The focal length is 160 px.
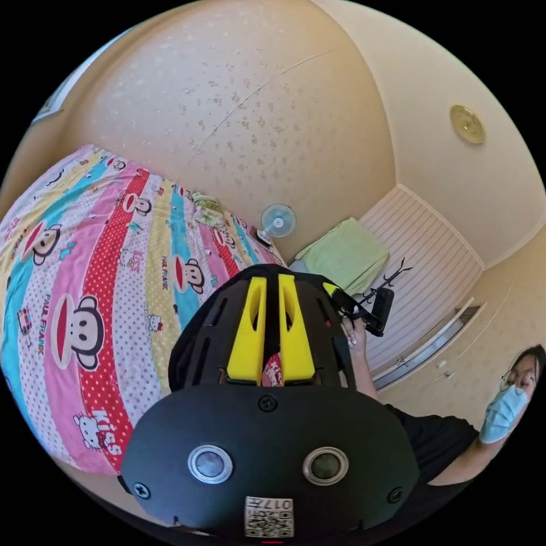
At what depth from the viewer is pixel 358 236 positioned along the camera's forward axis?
190.9 cm

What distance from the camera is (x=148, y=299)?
1.240ft

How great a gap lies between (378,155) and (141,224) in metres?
2.375

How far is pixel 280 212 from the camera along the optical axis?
1.296m

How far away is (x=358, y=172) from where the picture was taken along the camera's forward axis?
149.6 cm

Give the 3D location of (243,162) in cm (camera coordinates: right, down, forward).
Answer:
(-24.3, -89.7, 103.9)

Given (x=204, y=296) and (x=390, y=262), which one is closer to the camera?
(x=204, y=296)

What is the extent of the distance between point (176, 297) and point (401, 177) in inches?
117.02

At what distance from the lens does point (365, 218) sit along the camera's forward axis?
214.1 cm

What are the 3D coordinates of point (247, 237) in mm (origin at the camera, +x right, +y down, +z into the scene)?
(-225, -337, 1276)

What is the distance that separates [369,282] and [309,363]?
6.989 ft

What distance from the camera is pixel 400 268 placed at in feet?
5.721

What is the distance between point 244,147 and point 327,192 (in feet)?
3.378

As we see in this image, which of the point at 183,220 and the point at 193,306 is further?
the point at 183,220

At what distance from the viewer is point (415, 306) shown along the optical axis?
61.56 inches

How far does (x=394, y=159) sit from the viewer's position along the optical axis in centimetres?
146.9

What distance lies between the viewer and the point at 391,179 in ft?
5.799

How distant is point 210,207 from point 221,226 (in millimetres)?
170

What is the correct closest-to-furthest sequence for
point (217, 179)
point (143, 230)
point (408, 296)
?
point (143, 230), point (217, 179), point (408, 296)

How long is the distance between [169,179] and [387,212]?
271.2 centimetres

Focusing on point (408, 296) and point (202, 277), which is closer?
point (202, 277)

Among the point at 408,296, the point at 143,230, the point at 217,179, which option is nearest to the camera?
the point at 143,230

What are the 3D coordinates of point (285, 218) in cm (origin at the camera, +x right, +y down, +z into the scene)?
(9.0, -51.8, 131.8)
